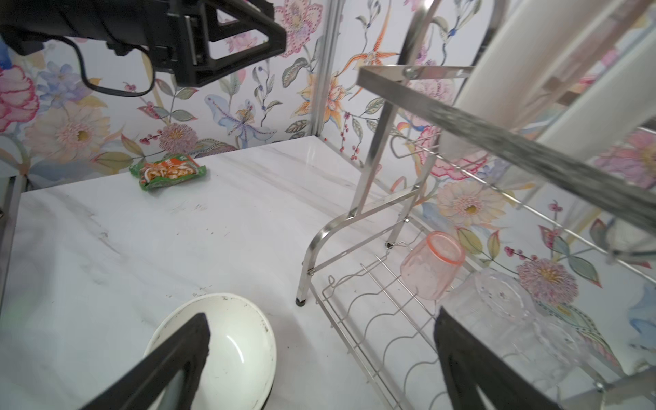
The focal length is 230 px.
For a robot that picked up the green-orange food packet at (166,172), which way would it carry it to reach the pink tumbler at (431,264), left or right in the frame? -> Right
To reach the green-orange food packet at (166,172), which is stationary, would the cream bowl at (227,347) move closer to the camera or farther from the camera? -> Farther
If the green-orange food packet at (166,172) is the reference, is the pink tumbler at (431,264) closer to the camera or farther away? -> Closer
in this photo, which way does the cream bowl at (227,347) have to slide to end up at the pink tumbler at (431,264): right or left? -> Right
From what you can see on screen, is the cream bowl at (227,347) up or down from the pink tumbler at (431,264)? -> Down
